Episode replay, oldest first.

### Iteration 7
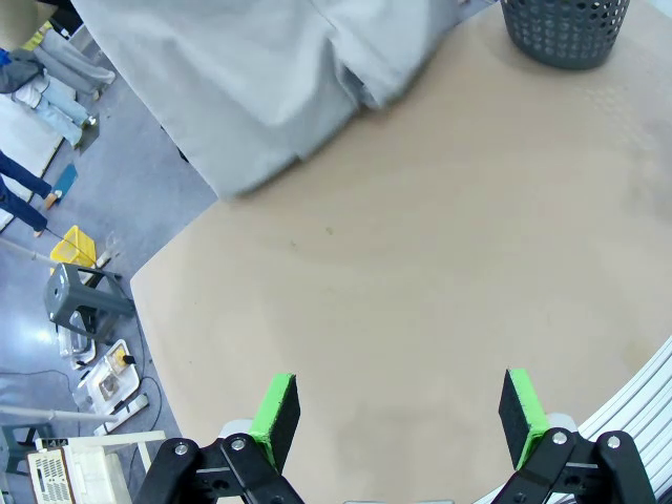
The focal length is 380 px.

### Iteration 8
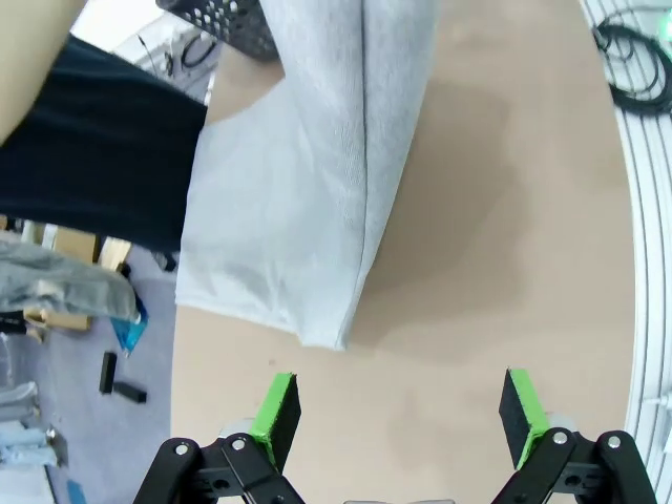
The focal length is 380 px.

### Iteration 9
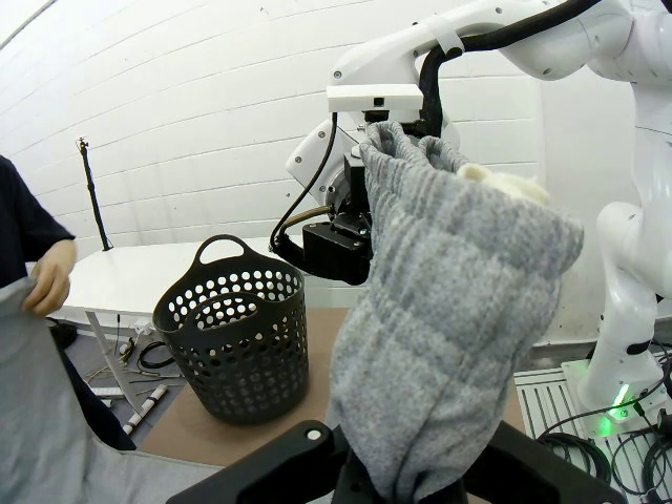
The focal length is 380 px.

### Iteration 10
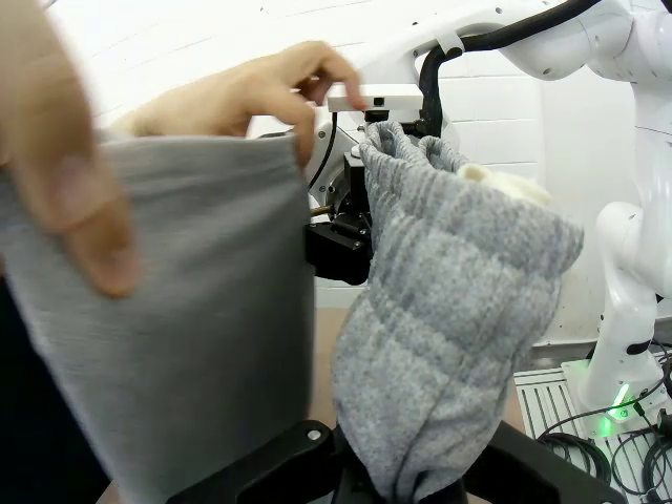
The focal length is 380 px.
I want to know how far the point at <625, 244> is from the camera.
502 mm
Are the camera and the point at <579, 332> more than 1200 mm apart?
Yes
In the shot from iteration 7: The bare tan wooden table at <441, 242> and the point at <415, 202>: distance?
68 mm
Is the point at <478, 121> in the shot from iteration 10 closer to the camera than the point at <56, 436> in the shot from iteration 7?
Yes
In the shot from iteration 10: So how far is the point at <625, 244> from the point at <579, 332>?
1645 mm
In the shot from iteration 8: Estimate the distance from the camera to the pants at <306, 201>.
467 mm
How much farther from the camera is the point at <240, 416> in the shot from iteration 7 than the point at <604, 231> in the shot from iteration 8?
190 mm
